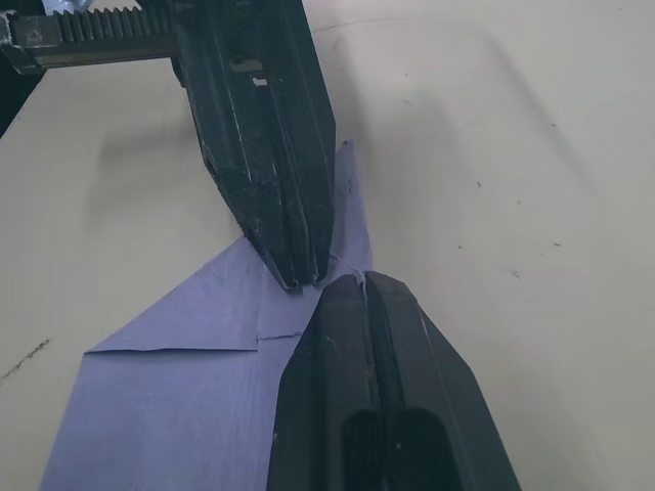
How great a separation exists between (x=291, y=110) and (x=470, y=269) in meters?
0.06

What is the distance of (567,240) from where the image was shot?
0.11 meters

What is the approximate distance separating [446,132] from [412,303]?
82mm

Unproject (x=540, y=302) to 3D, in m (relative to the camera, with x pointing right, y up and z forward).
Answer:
(0.054, -0.015, 0.101)

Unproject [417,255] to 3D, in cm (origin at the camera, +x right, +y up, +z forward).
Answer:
(2.4, -0.3, 10.9)

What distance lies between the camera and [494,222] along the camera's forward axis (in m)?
0.12

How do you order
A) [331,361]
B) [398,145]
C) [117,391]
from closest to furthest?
[331,361], [117,391], [398,145]

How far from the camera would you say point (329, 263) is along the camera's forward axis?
0.11 metres

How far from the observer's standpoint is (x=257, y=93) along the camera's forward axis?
0.09 metres

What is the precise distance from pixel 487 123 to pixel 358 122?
0.04 meters

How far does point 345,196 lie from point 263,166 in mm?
35

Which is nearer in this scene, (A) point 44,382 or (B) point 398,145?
(A) point 44,382

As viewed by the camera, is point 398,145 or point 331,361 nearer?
point 331,361

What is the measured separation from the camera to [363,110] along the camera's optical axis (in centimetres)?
14.5

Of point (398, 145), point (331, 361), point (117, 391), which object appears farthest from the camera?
point (398, 145)

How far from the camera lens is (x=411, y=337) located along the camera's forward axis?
69 mm

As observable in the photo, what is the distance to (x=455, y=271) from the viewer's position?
4.19 inches

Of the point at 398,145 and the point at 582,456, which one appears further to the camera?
the point at 398,145

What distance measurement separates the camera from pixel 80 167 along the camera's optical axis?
0.438 ft

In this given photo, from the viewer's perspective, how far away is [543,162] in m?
0.13

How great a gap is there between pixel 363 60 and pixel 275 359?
4.98 inches

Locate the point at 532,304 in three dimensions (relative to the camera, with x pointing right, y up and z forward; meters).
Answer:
(0.052, -0.015, 0.101)

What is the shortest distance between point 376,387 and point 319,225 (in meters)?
0.04
